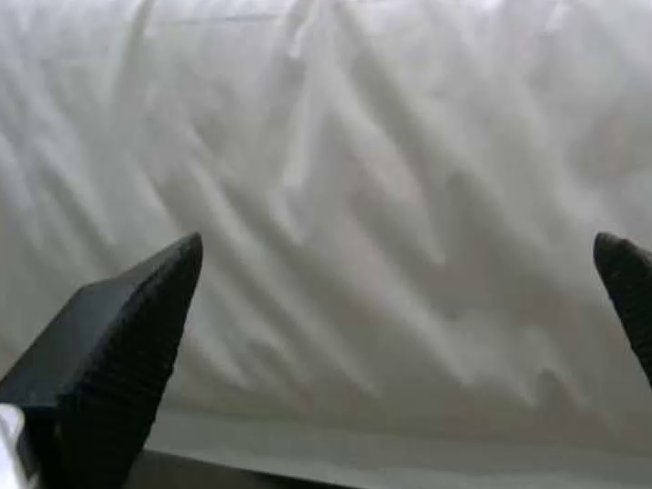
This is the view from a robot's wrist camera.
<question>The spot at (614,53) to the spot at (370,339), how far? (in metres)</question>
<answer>0.208 m.</answer>
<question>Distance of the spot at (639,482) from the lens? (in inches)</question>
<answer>11.4 in.</answer>
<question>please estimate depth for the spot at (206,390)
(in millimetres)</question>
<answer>373 mm.</answer>
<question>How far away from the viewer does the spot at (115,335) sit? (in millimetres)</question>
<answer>84 mm.</answer>
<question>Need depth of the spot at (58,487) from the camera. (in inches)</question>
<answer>2.9 in.</answer>
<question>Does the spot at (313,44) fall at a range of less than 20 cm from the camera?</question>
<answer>No.</answer>
